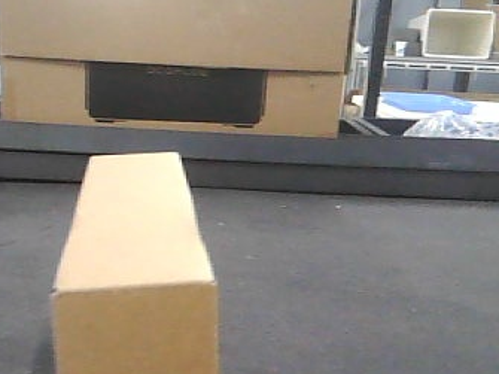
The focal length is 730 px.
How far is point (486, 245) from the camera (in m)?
0.83
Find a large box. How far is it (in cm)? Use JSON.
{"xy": [136, 288], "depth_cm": 23.9}
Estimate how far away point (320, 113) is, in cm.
103.7
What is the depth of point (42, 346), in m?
0.54
